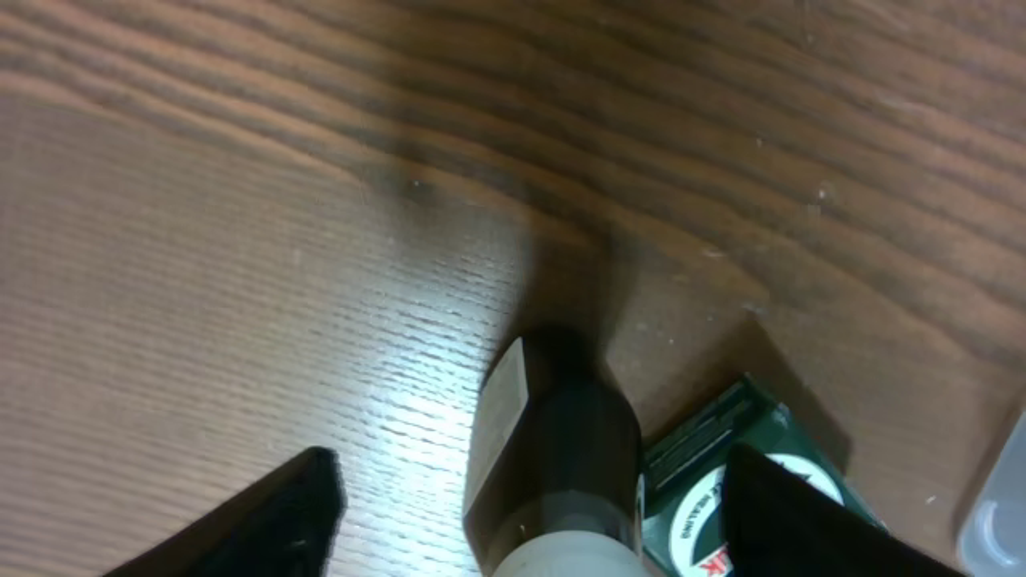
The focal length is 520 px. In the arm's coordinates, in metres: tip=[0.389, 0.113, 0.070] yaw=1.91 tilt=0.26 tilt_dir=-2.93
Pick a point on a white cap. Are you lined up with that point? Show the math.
White cap: at (561, 553)
Going straight down, the gripper lands at: (511, 459)
Gap right in the image ≈ 0.007 m
Gap up in the image ≈ -0.002 m
Image right, in the arm's axes = (cos(yaw), sin(yaw)) = (cos(1.91), sin(1.91)) = (-0.333, 0.943)
Image up, in the arm's axes = (-sin(yaw), cos(yaw)) = (-0.943, -0.333)
Move = gap right × image right + gap up × image up = 0.007 × (-0.333, 0.943) + (-0.002) × (-0.943, -0.333) = (0.000, 0.007) m
Target = tip + move = (0.389, 0.113) + (0.000, 0.007) = (0.389, 0.120) m
Length of the move = √(0.000² + 0.007²) = 0.007 m
Lined up (within 0.02 m)? 0.007 < 0.02, so yes
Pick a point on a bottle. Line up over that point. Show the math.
Bottle: at (553, 496)
Going straight down, the gripper lands at: (511, 459)
Gap right in the image ≈ 0.007 m
Gap up in the image ≈ -0.001 m
Image right, in the arm's axes = (cos(yaw), sin(yaw)) = (cos(1.91), sin(1.91)) = (-0.333, 0.943)
Image up, in the arm's axes = (-sin(yaw), cos(yaw)) = (-0.943, -0.333)
Move = gap right × image right + gap up × image up = 0.007 × (-0.333, 0.943) + (-0.001) × (-0.943, -0.333) = (-0.001, 0.007) m
Target = tip + move = (0.389, 0.113) + (-0.001, 0.007) = (0.388, 0.120) m
Length of the move = √((-0.001)² + 0.007²) = 0.007 m
Already lined up (within 0.02 m)? 0.007 < 0.02, so yes
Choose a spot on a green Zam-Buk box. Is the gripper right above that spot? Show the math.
Green Zam-Buk box: at (743, 417)
Going straight down, the gripper lands at: (511, 459)
Gap right in the image ≈ 0.073 m
Gap up in the image ≈ -0.018 m, after correcting for the viewing angle (in raw pixels, the point is above the landing spot)
Image right, in the arm's axes = (cos(yaw), sin(yaw)) = (cos(1.91), sin(1.91)) = (-0.333, 0.943)
Image up, in the arm's axes = (-sin(yaw), cos(yaw)) = (-0.943, -0.333)
Move = gap right × image right + gap up × image up = 0.073 × (-0.333, 0.943) + (-0.018) × (-0.943, -0.333) = (-0.007, 0.075) m
Target = tip + move = (0.389, 0.113) + (-0.007, 0.075) = (0.382, 0.188) m
Length of the move = √((-0.007)² + 0.075²) = 0.075 m
Lined up (within 0.02 m)? 0.075 ≥ 0.02, so no
